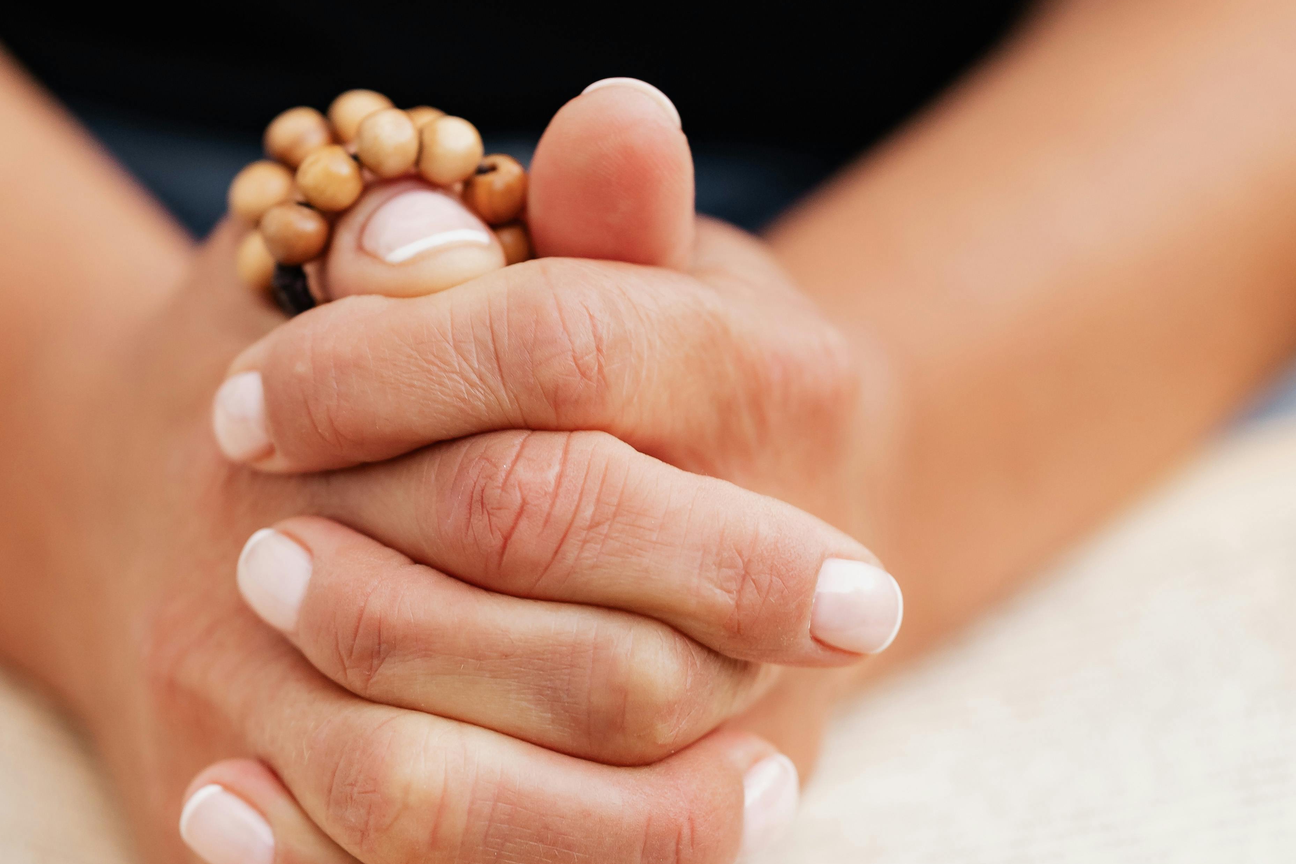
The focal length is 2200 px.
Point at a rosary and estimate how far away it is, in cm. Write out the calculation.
Location: (342, 176)
Edge pixels: (232, 212), (516, 160)
Size in pixels = √((516 - 232)² + (212 - 160)²) = 289 px
Physical size ≈ 3.8 cm
Distance from the camera = focal length · physical size / size in pixels = 2200 · 3.8 / 289 = 28.9 cm
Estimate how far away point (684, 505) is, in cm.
27.0
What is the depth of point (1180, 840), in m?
0.345
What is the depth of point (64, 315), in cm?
37.2
